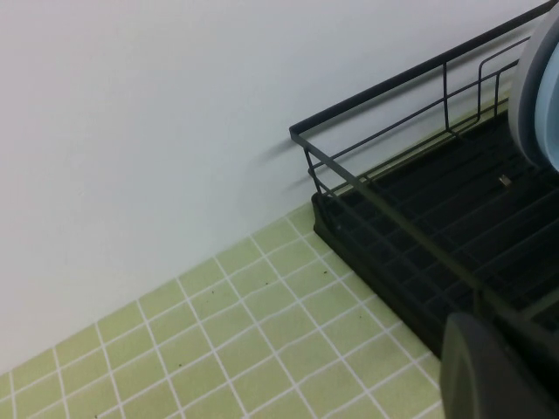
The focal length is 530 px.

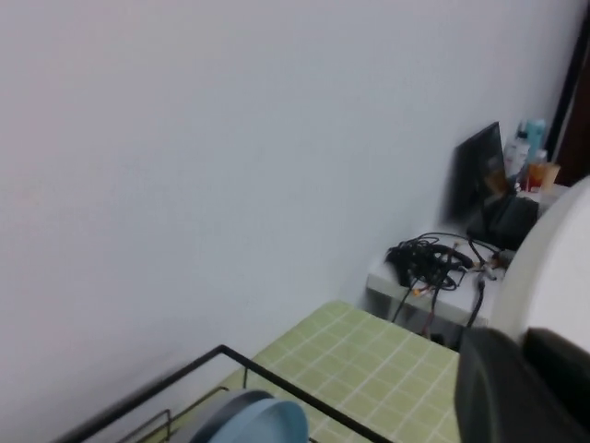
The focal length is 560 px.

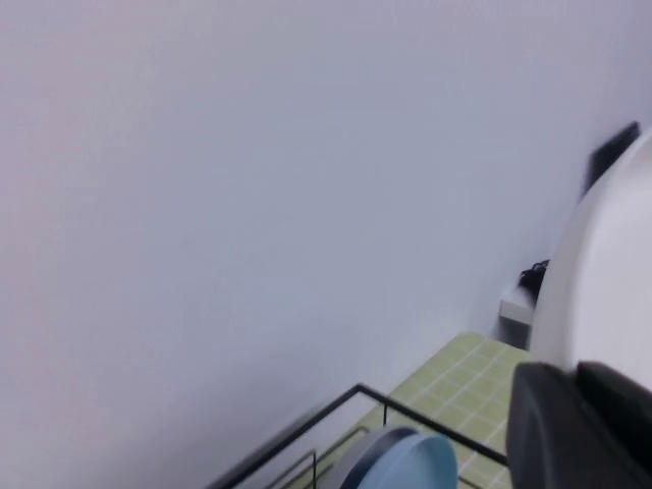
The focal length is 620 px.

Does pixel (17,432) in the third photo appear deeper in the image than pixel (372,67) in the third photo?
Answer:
no
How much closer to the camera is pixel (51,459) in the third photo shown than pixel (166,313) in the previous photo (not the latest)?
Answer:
18 centimeters
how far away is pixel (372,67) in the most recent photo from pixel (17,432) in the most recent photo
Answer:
37 centimeters
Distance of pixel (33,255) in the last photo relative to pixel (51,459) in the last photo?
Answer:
14 centimeters
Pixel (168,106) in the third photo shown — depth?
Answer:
37 centimeters
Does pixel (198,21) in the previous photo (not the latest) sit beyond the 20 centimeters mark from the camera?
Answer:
yes
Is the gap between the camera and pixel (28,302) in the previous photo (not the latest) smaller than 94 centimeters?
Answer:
yes
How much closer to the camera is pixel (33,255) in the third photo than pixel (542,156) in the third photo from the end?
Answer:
16 centimeters
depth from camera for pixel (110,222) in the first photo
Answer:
51 centimeters
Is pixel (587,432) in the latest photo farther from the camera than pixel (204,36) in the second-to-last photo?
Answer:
no
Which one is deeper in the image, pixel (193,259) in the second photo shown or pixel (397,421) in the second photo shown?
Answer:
pixel (397,421) in the second photo shown
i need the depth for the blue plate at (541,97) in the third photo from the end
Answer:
46 centimeters
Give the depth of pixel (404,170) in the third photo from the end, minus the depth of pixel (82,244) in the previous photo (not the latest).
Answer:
19 centimeters
